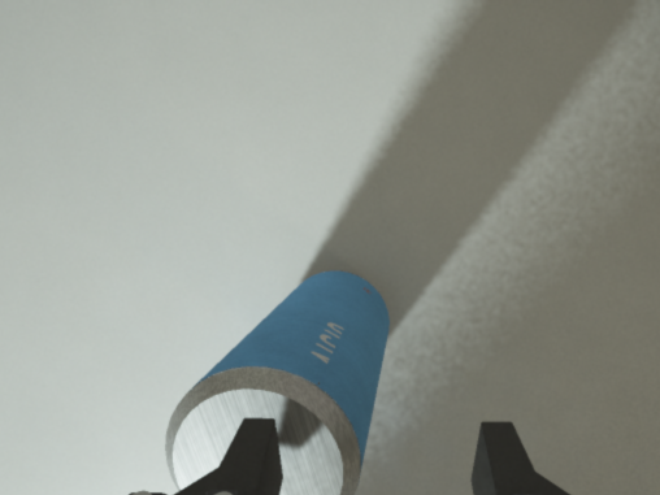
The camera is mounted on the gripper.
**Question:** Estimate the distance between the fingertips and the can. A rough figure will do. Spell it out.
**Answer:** two centimetres

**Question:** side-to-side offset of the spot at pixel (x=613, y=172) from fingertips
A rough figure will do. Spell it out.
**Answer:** right eleven centimetres

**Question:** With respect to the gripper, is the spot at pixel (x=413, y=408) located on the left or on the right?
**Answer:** right

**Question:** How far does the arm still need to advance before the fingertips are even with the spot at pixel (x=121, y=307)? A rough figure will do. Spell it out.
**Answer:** fourteen centimetres

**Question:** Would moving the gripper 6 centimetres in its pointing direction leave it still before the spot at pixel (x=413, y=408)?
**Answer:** yes

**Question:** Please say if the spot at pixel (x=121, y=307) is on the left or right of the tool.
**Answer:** left

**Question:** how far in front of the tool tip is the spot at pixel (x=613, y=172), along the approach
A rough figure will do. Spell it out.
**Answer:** fifteen centimetres

